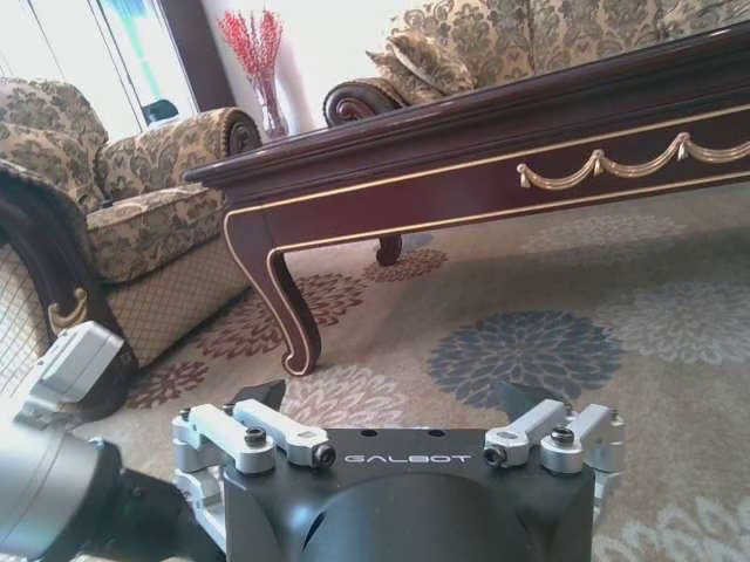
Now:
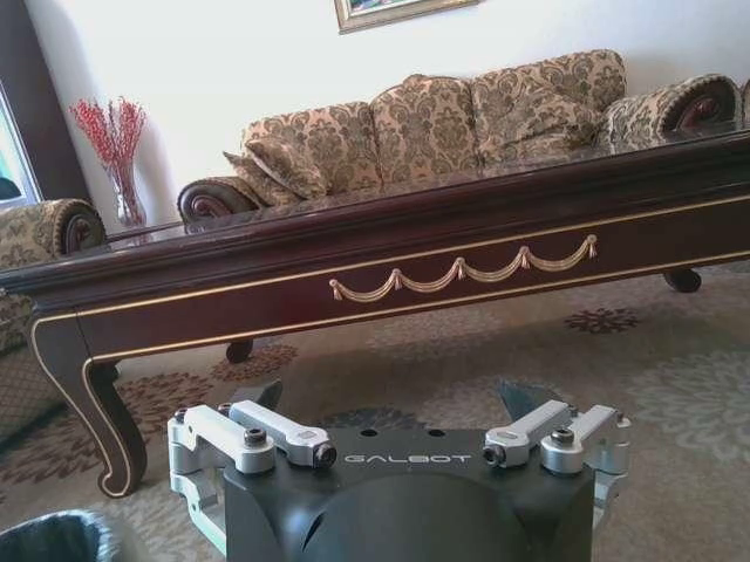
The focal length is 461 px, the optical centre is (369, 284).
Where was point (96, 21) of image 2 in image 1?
out of view
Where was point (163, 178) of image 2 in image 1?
[300, 89]
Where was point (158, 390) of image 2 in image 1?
[316, 288]
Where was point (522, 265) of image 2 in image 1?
out of view
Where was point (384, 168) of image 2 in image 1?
[539, 56]
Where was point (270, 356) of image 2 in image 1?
[419, 260]
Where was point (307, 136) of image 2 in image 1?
[451, 26]
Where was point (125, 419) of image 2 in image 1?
[304, 308]
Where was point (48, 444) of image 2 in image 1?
[232, 329]
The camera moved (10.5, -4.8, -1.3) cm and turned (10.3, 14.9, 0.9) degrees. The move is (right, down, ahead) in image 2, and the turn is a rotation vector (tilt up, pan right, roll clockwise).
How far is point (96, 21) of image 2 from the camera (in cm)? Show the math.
Match in image 1: out of view, so can't triangulate
Depth ~ 267.9 cm
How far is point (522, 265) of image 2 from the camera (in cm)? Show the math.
Match in image 1: out of view, so can't triangulate
Depth ~ 77.4 cm
